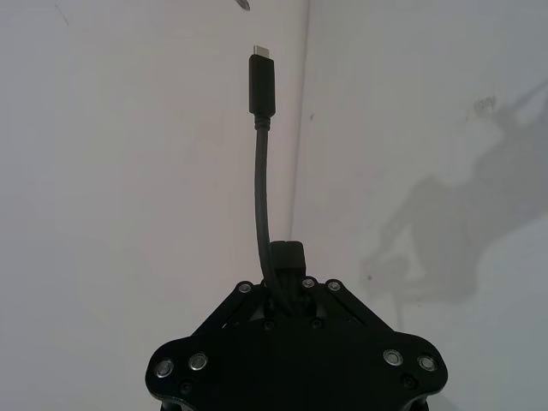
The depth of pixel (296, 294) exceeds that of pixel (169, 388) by 54 mm.
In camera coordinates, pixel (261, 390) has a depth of 87 mm.
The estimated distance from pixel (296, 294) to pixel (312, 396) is 58 mm.
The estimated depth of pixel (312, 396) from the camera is 86 mm.
